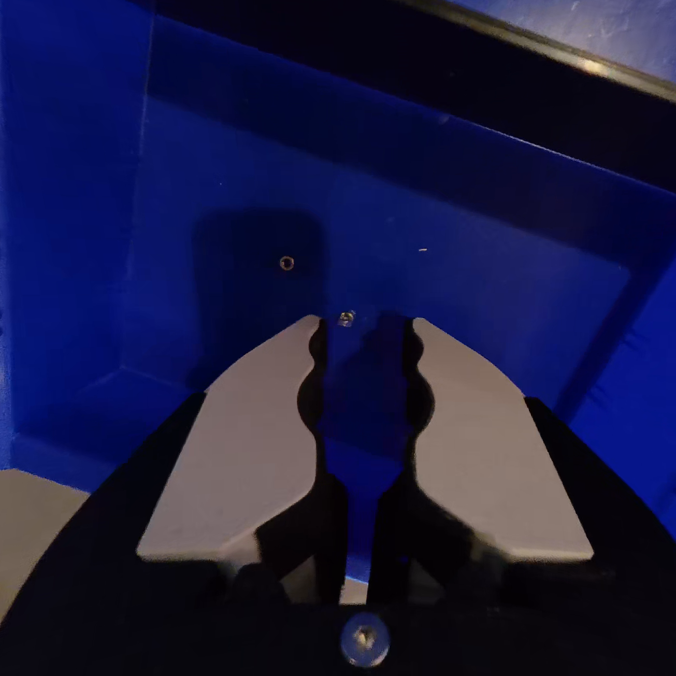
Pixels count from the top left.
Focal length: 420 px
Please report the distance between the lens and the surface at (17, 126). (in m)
Approx. 0.111 meters
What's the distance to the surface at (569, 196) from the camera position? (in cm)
Approx. 13.2 centimeters
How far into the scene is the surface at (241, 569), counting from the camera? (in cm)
Approx. 6.1 centimeters
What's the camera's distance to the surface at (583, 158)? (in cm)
Approx. 12.5 centimeters
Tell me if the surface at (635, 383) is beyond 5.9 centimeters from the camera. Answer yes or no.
Yes
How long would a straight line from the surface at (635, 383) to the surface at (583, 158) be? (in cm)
Approx. 7.4 centimeters
